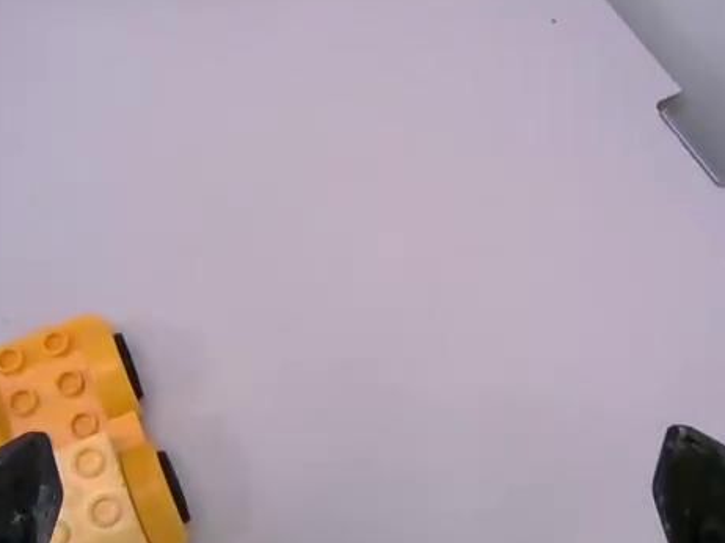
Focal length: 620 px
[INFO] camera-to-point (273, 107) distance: 31.3 cm
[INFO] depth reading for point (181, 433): 24.4 cm
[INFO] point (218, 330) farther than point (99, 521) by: 7.1 cm
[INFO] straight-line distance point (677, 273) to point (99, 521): 29.5 cm
